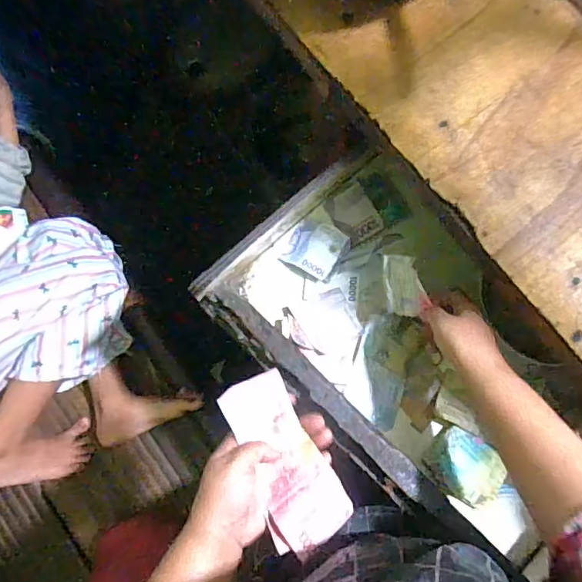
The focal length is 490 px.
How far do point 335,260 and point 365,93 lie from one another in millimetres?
186

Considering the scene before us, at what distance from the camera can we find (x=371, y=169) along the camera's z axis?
582 millimetres

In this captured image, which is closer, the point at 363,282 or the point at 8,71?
the point at 363,282

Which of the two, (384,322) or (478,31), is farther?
(384,322)

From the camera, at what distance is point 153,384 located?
890 mm

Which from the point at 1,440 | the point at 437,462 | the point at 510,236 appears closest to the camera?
the point at 510,236

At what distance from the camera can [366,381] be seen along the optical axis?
55.0 centimetres

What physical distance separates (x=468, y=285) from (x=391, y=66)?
25.6 centimetres

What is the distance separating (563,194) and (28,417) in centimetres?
84.1

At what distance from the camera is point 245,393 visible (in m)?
0.458

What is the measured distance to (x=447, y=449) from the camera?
530 mm

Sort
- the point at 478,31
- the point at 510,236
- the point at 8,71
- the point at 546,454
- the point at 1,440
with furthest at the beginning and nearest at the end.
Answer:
1. the point at 8,71
2. the point at 1,440
3. the point at 478,31
4. the point at 510,236
5. the point at 546,454

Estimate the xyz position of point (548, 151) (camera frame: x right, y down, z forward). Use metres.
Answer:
(0.238, -0.129, 0.447)

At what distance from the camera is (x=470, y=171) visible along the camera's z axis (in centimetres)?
44.1

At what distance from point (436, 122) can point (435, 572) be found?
36.8 cm

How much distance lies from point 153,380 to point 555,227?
27.76 inches

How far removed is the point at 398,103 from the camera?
1.504 feet

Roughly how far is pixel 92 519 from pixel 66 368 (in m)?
0.308

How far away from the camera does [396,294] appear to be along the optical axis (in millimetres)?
521

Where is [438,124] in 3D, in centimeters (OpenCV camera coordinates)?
(13.5, -15.2, 45.0)

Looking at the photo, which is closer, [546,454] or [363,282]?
[546,454]

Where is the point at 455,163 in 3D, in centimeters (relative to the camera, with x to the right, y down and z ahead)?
(14.9, -11.4, 44.2)

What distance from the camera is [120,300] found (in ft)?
2.771
